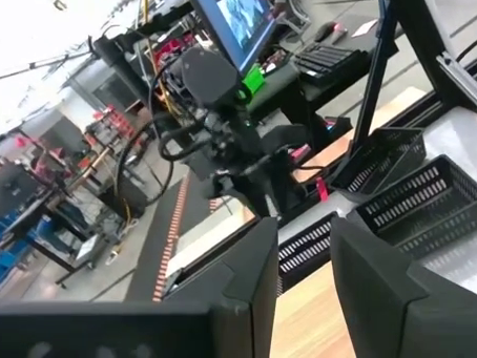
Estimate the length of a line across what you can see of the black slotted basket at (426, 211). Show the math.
Physical size ~ 11.1 cm
Edge pixels: (401, 178), (441, 245)
Size in pixels = sqrt((441 - 401)**2 + (245 - 178)**2) = 78 px
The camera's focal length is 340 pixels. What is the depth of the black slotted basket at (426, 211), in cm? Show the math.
Distance = focal length * physical size / size in pixels = 340 * 11.1 / 78 = 48.4 cm
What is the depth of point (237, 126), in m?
0.446
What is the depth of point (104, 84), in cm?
458.0
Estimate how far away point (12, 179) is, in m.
3.493
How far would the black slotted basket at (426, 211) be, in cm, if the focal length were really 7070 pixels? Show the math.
Distance = focal length * physical size / size in pixels = 7070 * 11.1 / 78 = 1006.1 cm
